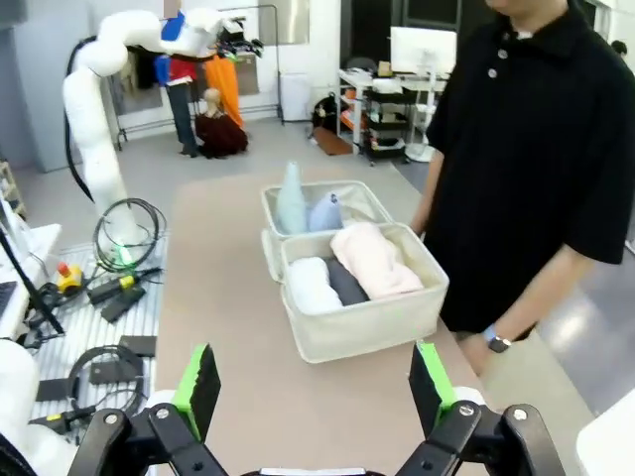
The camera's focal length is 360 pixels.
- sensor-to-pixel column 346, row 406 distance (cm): 58.0
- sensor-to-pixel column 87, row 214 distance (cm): 272.0
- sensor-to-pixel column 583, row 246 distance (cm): 46.8
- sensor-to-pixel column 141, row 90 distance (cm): 381.6
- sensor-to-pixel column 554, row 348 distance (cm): 164.3
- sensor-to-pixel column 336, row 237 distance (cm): 75.5
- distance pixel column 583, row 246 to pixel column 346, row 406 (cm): 48.1
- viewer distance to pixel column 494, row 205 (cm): 59.6
